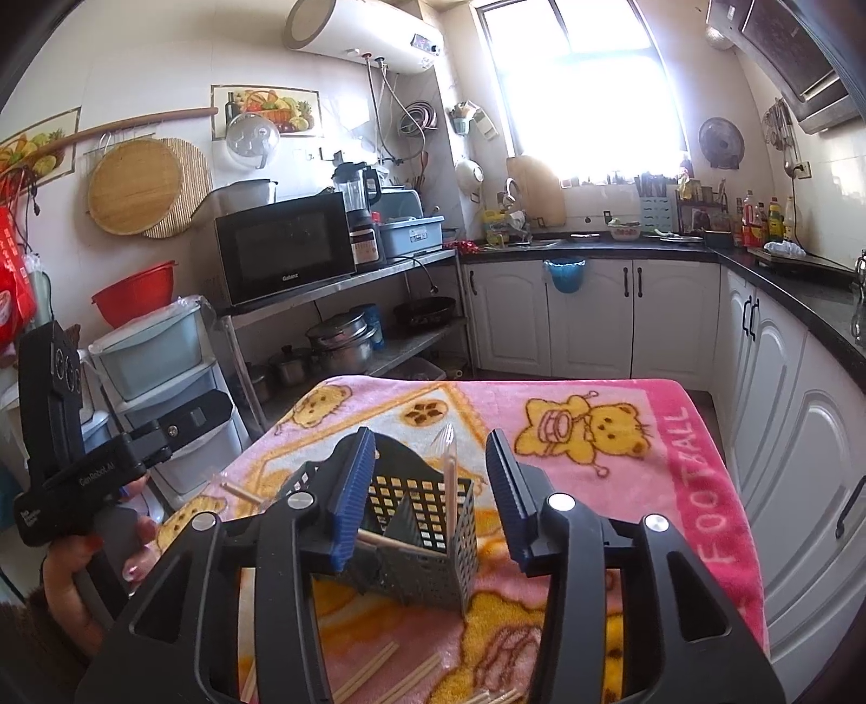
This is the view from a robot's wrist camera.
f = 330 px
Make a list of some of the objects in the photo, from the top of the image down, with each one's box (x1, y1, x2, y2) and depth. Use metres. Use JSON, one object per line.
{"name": "blender", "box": [332, 162, 384, 272], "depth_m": 1.133}
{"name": "metal cooking pot", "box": [191, 179, 278, 229], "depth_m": 0.761}
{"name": "black microwave", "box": [192, 193, 356, 310], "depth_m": 0.784}
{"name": "blue hanging bin", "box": [544, 259, 586, 294], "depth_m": 1.285}
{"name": "metal cooking pot", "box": [306, 311, 368, 350], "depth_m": 1.084}
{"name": "metal cooking pot", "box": [320, 328, 376, 375], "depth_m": 1.146}
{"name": "metal cooking pot", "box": [269, 346, 313, 387], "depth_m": 1.163}
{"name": "metal cooking pot", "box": [247, 364, 273, 404], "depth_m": 1.082}
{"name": "gray plastic basket", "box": [279, 433, 478, 615], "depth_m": 0.277}
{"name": "wooden chopstick", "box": [219, 480, 442, 557], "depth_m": 0.202}

